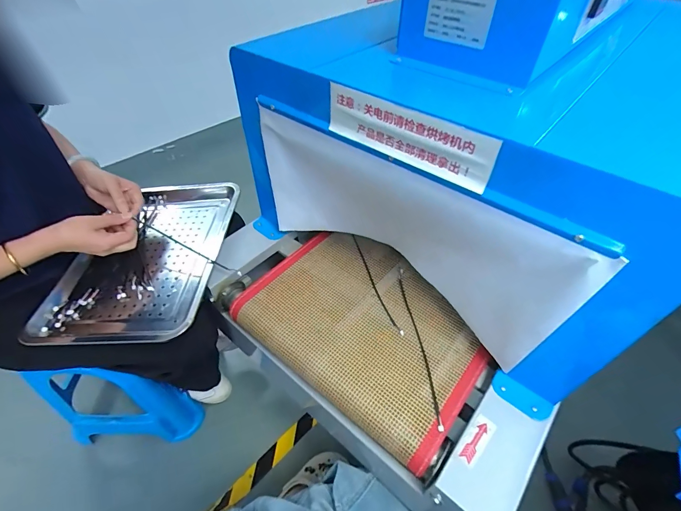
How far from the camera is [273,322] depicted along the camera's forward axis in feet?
1.989

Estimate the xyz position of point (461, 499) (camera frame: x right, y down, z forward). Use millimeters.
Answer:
(141, 285, 407)

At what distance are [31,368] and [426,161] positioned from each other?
82.4cm

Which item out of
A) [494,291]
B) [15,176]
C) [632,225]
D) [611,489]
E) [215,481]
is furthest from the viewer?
[215,481]

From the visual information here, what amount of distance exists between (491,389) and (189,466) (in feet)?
3.490

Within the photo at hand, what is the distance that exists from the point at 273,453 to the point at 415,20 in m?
1.052

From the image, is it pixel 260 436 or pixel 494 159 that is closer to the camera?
pixel 494 159

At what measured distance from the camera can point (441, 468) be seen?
1.415 feet

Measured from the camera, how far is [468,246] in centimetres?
47.9

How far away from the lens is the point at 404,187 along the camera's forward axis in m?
0.475

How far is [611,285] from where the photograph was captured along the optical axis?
33.1 cm

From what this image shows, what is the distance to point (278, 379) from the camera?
1.127 m

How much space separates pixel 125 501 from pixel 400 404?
3.549 feet

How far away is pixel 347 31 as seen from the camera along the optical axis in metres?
0.650

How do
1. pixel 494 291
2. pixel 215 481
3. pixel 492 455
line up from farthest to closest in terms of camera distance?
pixel 215 481
pixel 494 291
pixel 492 455

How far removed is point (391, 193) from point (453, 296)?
206 mm

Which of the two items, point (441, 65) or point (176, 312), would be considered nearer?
point (441, 65)

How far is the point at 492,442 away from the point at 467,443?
0.033m

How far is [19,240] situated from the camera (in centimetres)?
57.5

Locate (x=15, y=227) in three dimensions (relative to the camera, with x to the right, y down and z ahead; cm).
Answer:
(-54.6, -4.6, 58.3)

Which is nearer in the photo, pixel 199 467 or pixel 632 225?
pixel 632 225

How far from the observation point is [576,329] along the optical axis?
1.250 feet

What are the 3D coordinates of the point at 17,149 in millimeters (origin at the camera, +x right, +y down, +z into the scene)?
(-537, -176, 577)
